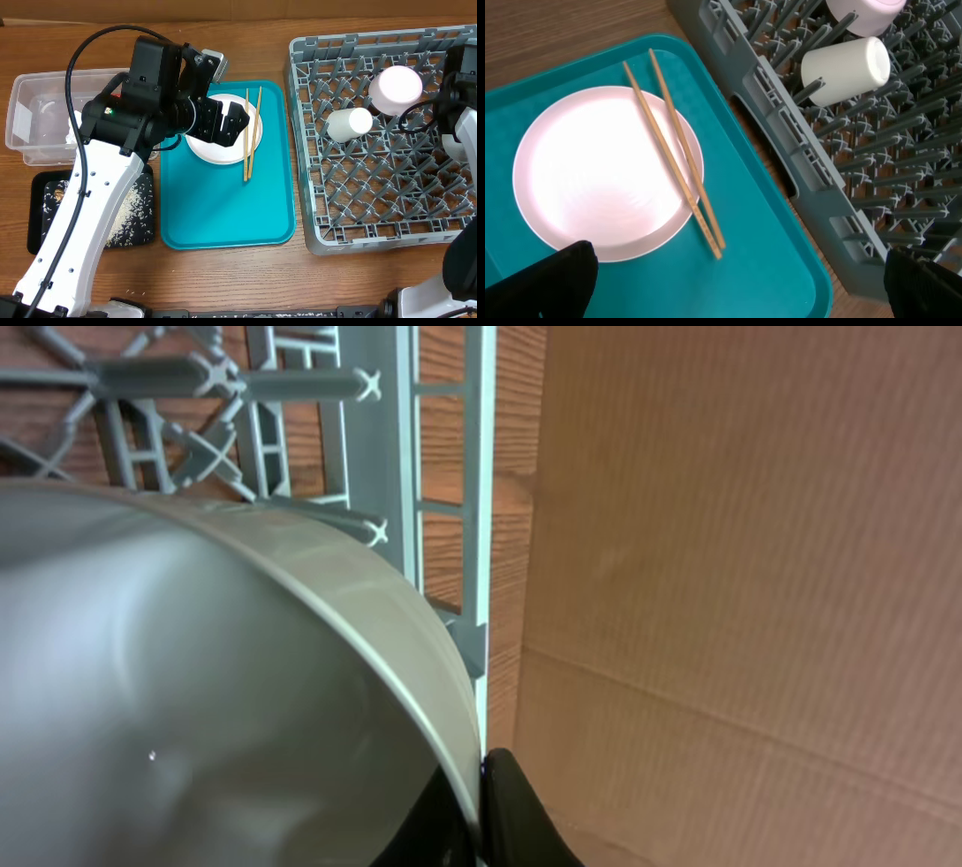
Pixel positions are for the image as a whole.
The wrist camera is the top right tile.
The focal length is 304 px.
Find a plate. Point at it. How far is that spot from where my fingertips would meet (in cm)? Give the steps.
Where the fingertips would meet: at (738, 258), depth ~ 9.5 cm
Plate: at (592, 178), depth ~ 32.1 cm
Ahead = object depth - fingertip depth = 32.1 - 9.5 = 22.6 cm
Right of the fingertips ~ -15.8 cm
Down from the fingertips ~ -0.4 cm
Straight-line distance = sqrt(ahead**2 + right**2 + down**2) = sqrt(22.6**2 + (-15.8)**2 + (-0.4)**2) = 27.6 cm
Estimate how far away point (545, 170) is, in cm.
30.6
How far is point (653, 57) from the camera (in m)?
0.35
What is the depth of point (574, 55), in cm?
35.2
